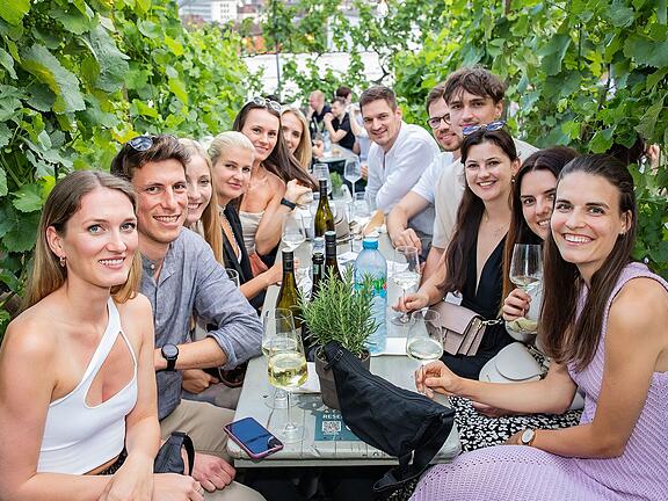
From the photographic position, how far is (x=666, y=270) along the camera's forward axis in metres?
2.43

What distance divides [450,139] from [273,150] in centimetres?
97

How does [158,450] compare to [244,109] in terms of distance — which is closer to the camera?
[158,450]

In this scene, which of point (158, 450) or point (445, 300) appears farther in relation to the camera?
point (445, 300)

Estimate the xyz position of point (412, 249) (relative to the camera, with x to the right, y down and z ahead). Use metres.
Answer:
(0.29, 0.00, 2.64)

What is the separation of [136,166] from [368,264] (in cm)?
89

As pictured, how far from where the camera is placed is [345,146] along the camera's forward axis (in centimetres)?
883

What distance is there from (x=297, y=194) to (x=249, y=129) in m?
0.49

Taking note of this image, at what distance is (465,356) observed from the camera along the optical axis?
8.36 feet

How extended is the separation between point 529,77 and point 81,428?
282cm

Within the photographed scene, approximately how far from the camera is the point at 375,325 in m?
1.89

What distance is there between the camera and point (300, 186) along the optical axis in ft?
12.7

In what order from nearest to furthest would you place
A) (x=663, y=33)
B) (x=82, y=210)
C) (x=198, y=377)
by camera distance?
(x=82, y=210) → (x=663, y=33) → (x=198, y=377)

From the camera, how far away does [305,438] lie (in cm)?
177

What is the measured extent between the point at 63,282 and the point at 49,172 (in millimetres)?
329

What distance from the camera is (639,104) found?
2378 millimetres

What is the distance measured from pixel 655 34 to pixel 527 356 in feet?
3.41

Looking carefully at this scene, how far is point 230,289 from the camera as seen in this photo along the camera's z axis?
96.0 inches

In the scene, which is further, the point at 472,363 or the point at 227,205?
the point at 227,205

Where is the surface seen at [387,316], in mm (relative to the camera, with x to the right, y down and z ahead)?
(192, 234, 2561)

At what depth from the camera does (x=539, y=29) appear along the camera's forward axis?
356 cm

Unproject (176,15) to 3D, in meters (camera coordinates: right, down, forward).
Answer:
(-0.95, -1.42, 4.29)

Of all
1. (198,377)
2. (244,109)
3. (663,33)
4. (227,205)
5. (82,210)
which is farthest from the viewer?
(244,109)
